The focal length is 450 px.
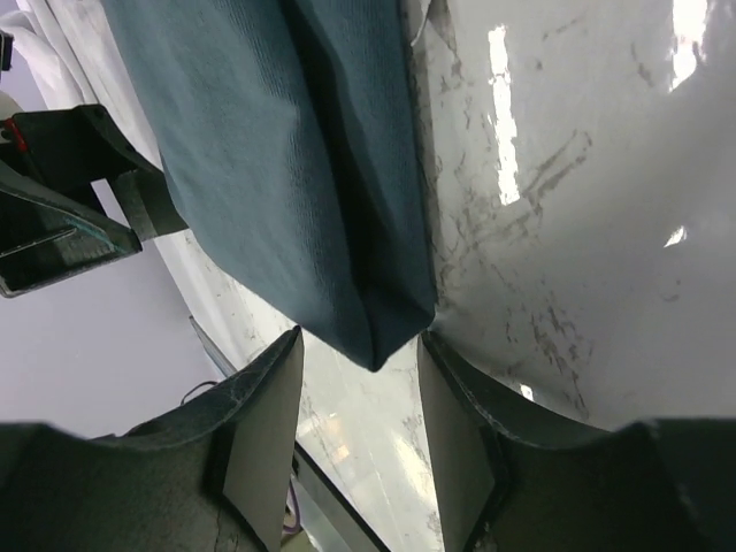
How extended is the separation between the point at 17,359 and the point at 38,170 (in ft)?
1.94

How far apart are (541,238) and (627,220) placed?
0.062ft

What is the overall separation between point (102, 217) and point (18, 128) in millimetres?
100

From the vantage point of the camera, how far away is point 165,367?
2.827 feet

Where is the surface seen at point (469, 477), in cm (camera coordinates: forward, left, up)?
(7.8, -1.8, -3.5)

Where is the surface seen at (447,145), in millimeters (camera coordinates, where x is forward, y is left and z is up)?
(102, -19, 30)

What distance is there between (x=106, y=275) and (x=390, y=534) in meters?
0.64

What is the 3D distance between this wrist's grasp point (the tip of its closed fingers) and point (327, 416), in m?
0.20

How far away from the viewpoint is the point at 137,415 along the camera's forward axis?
0.86 m

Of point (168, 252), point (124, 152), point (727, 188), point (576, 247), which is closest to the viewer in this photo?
point (727, 188)

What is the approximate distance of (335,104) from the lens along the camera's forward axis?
4.34 inches

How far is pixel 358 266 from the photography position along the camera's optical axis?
138mm

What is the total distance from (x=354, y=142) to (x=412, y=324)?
0.06 meters

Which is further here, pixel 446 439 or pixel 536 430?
pixel 446 439

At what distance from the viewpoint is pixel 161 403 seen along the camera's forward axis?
0.88m

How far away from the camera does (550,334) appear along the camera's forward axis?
0.10 m

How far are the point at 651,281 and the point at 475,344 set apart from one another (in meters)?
0.06

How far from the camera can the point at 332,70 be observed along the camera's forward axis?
104 millimetres

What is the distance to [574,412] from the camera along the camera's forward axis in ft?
0.36

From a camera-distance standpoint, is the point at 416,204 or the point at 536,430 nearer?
the point at 536,430

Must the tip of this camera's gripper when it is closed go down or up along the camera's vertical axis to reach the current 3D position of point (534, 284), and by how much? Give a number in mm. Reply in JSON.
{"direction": "up", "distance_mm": 19}

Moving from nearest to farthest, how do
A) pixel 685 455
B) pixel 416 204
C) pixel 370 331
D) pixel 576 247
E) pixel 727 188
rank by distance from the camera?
1. pixel 685 455
2. pixel 727 188
3. pixel 576 247
4. pixel 416 204
5. pixel 370 331

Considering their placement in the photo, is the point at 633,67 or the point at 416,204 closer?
the point at 633,67

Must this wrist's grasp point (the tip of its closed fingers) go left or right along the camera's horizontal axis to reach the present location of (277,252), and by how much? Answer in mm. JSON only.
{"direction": "left", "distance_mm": 26}

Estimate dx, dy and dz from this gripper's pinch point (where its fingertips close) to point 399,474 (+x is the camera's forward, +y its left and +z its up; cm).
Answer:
(10.2, -2.1, -9.0)

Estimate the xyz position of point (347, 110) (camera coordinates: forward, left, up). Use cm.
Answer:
(10.8, 0.4, 4.0)

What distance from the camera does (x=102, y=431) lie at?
824 mm
